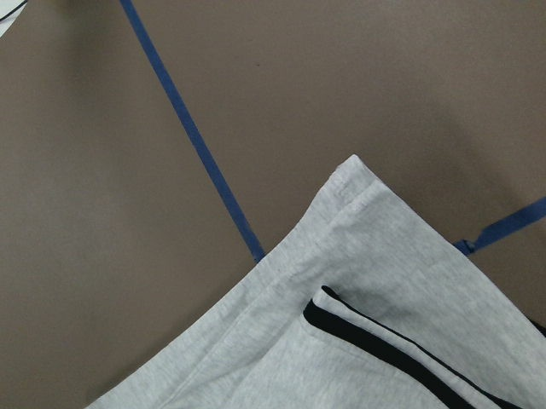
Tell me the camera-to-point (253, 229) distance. 29.5 cm
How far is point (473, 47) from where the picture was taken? 24.2 cm
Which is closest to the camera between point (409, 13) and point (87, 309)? Point (409, 13)
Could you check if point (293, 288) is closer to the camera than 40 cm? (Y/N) Y
